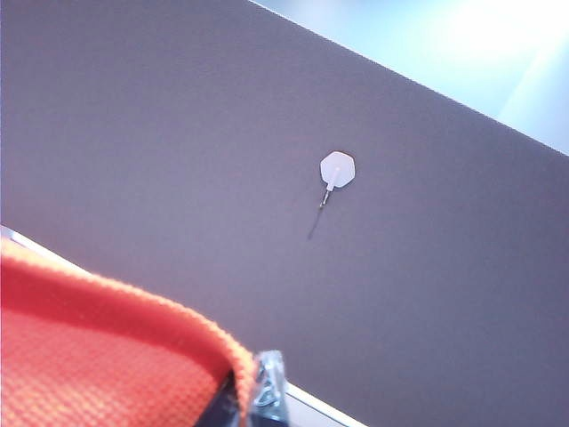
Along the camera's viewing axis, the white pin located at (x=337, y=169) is 14.0 inches out.
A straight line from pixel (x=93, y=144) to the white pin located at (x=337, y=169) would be 9.5 inches long.
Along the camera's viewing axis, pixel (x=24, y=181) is 17.0 inches out.
